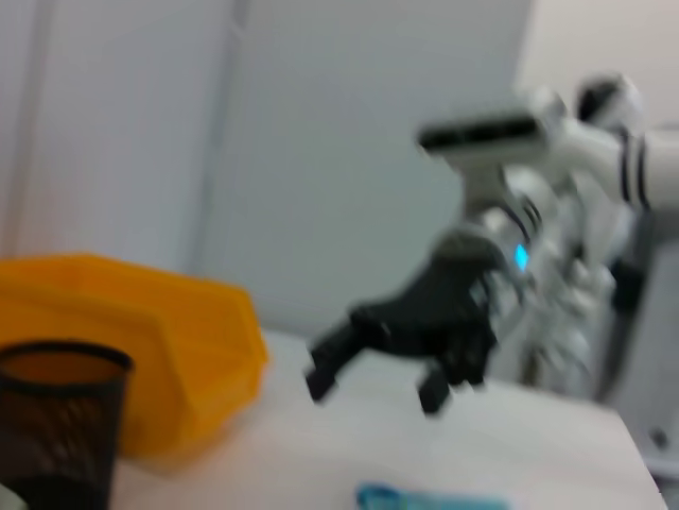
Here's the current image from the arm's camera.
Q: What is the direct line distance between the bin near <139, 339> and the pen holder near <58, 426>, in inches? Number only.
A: 4.4
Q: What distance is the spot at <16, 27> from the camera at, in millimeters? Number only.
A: 533
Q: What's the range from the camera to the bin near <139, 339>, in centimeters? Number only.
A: 46.7
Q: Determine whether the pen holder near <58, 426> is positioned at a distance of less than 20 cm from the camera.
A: No
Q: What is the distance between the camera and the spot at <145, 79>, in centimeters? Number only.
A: 74.1
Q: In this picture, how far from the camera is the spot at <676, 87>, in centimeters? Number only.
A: 246.8
